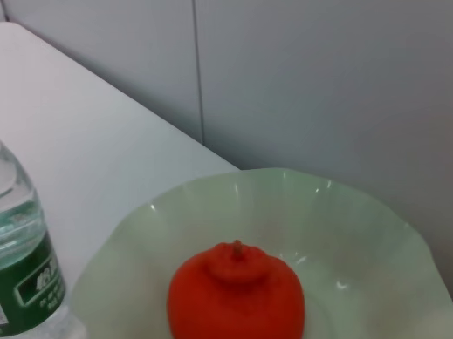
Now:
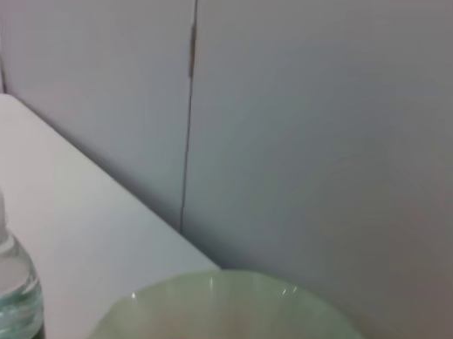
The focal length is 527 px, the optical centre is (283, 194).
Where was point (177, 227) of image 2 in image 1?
[198, 138]
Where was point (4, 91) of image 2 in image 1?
[6, 19]
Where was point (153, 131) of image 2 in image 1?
[157, 31]
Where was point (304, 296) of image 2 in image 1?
[340, 189]
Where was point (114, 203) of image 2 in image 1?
[128, 118]
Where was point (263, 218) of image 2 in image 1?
[287, 112]
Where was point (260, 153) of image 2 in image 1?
[276, 33]
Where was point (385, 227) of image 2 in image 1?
[429, 96]
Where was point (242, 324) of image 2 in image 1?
[274, 226]
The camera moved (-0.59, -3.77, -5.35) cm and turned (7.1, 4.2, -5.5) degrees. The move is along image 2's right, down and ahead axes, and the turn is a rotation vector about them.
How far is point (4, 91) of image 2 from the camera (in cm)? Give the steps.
In image 1: (6, 19)
Lens distortion: small
Without the rotation = (6, 19) rotated by (-7.1, -4.2, 5.5) degrees = (-19, 56)
Shift in y = 56 − 91 = -35 px
Pixels from centre = 56 − 194 = -138 px
Depth = (focal length × move down − pixels from centre × move ahead) ÷ shift = (527 × (-3.77) − (-138) × (-5.35)) ÷ (-35) = (-1986.79 − 738.3) ÷ (-35) = -2725.09 ÷ (-35) = 77.9 cm
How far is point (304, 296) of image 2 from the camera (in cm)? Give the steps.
In image 1: (340, 189)
Lens distortion: small
Without the rotation = (340, 189) rotated by (-7.1, -4.2, 5.5) degrees = (299, 258)
Shift in y = 258 − 296 = -38 px
Pixels from centre = 258 − 194 = 64 px
Depth = (focal length × move down − pixels from centre × move ahead) ÷ shift = (527 × (-3.77) − 64 × (-5.35)) ÷ (-38) = (-1986.79 − (-342.4)) ÷ (-38) = -1644.39 ÷ (-38) = 43.3 cm
